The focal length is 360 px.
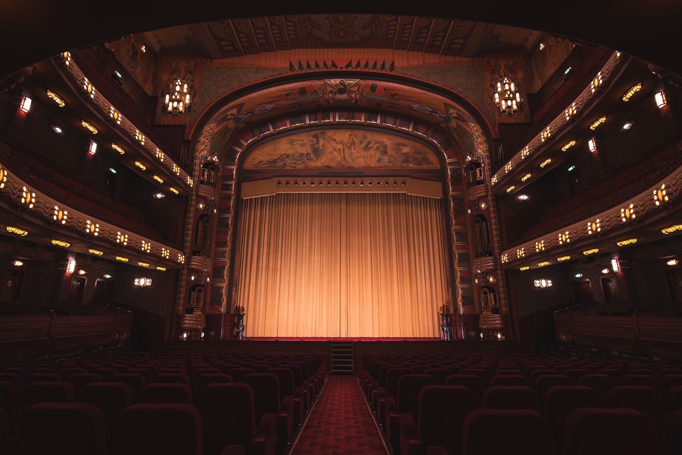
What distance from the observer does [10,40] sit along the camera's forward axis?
108 inches

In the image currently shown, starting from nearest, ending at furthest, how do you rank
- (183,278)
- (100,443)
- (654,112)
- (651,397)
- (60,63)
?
(100,443) → (651,397) → (60,63) → (654,112) → (183,278)

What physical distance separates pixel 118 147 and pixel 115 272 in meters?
6.02

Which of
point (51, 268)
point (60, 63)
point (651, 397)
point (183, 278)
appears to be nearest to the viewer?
point (651, 397)

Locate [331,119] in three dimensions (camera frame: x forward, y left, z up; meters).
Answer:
(18.03, 0.48, 5.38)

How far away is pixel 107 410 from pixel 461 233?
15.6 metres

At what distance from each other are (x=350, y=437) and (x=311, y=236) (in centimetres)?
1585

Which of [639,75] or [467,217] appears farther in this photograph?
[467,217]

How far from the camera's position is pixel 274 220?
1977cm

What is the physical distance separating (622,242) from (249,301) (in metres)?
15.6

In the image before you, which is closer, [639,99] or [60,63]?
[60,63]

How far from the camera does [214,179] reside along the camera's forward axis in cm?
1592

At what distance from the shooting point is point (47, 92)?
946 cm

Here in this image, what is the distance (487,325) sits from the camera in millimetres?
14078

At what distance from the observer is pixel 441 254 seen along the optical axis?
19141 millimetres

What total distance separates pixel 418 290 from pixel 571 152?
9340mm

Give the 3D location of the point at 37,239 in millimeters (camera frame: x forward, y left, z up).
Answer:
(9156, 7662, -292)

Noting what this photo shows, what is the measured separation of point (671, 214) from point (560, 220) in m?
4.74

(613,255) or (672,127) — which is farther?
(613,255)

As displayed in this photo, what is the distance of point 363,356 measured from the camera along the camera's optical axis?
10.6 meters

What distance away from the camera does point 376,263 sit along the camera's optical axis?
63.4 ft

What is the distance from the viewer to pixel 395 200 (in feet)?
65.2

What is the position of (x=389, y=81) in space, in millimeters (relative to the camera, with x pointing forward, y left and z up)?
(16016, -2134, 6437)
